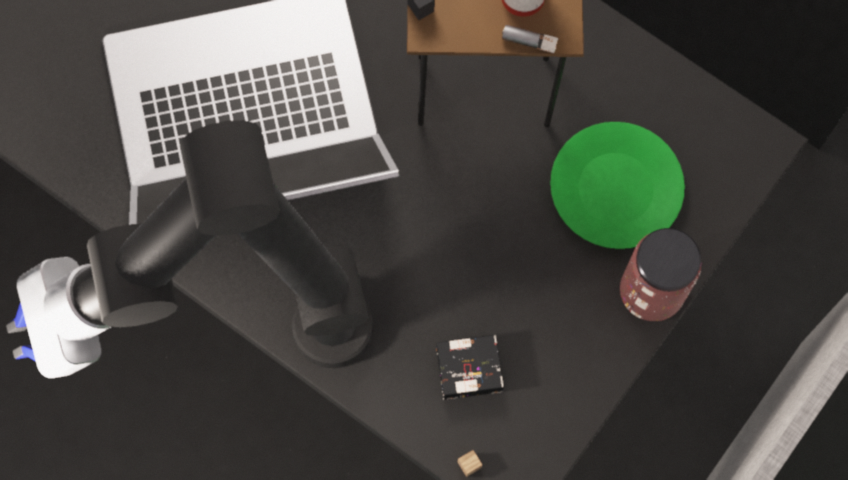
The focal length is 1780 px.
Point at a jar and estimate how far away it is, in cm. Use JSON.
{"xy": [660, 274], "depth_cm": 217.3}
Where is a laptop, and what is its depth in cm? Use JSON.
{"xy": [250, 79], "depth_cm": 238.3}
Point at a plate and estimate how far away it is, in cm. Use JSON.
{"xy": [616, 184], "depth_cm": 235.9}
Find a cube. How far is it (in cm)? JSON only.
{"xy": [469, 463], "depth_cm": 222.6}
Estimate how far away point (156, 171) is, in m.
2.343
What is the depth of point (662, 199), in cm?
234.8
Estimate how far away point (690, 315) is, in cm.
307.1
